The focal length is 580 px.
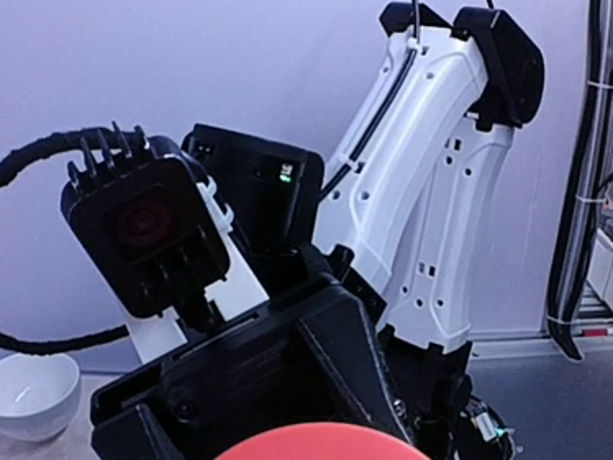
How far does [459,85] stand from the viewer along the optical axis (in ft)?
1.163

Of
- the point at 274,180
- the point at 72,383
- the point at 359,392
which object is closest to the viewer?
the point at 359,392

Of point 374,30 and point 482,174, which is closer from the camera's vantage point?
point 482,174

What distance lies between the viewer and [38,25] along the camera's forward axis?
0.585 meters

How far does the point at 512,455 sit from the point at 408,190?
1.177 ft

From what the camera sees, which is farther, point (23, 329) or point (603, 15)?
point (23, 329)

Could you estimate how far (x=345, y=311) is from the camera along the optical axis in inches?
7.05

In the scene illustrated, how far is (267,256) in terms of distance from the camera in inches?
10.38

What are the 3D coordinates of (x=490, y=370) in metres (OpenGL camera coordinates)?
(0.230, -0.174, -0.682)

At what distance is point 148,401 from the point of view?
0.183 m

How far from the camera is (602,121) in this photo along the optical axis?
2.079ft

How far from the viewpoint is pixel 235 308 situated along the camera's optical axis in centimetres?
20.2

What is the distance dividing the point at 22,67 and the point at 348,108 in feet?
1.255

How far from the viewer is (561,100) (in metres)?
0.647

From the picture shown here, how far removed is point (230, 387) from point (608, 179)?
63.9cm

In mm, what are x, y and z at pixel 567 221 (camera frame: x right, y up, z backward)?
(337, 13, -697)

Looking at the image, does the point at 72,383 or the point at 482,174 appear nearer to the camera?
the point at 482,174

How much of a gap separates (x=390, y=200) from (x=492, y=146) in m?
0.131

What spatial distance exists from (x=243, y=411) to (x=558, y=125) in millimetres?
607

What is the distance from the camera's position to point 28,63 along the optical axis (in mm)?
600

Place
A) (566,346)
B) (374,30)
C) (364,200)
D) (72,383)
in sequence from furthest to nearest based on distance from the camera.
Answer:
(566,346)
(374,30)
(72,383)
(364,200)

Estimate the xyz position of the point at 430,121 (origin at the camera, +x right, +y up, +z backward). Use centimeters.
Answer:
(7.6, 6.7, -34.6)

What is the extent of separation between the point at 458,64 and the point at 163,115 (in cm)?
38.4
